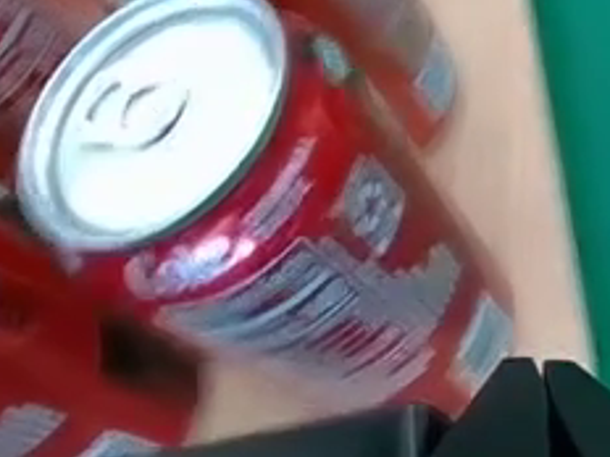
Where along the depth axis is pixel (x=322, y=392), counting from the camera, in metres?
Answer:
0.186
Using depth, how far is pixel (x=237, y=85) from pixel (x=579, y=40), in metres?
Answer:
0.219
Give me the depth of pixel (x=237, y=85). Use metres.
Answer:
0.145
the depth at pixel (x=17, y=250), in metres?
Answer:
0.216
